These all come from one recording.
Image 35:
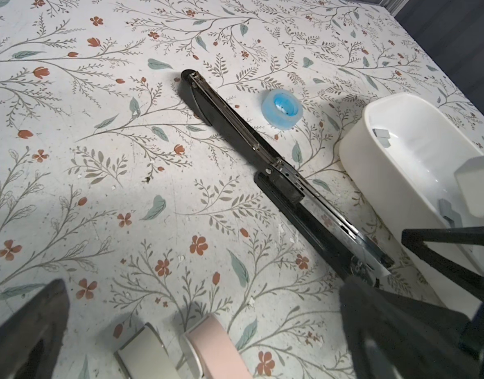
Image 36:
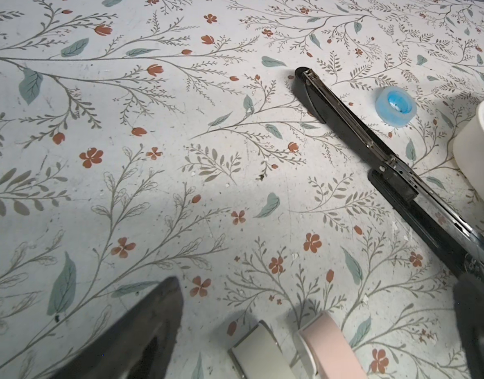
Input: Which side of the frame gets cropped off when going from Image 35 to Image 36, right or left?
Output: right
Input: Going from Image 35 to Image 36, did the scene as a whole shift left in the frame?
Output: no
